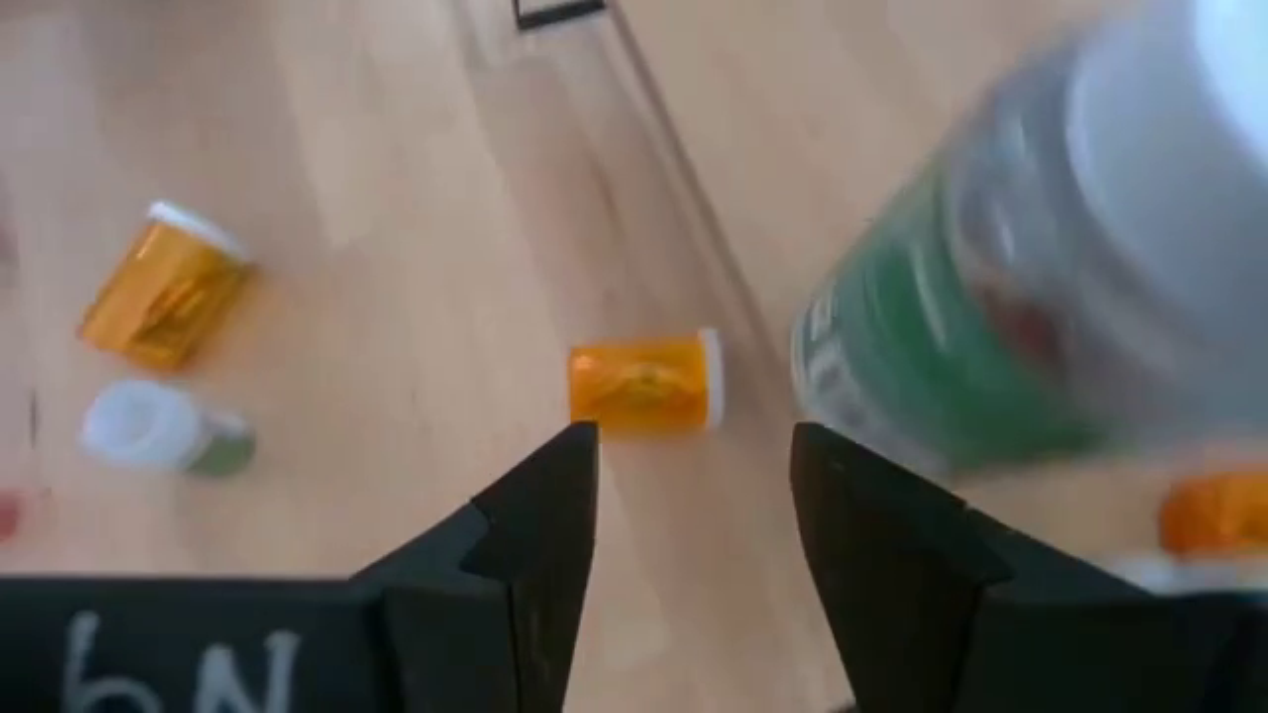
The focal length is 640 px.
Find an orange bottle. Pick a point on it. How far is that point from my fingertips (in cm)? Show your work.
Where the fingertips would meet: pixel (697, 468), depth ~ 10.9 cm
Orange bottle: pixel (644, 383), depth ~ 28.2 cm
Forward = object depth - fingertip depth = 28.2 - 10.9 = 17.3 cm
Right of the fingertips ~ -0.6 cm
Down from the fingertips ~ -0.8 cm
Distance = sqrt(forward**2 + right**2 + down**2) = sqrt(17.3**2 + (-0.6)**2 + (-0.8)**2) = 17.3 cm
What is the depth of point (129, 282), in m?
0.275
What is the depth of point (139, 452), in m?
0.231
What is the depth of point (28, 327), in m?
0.301
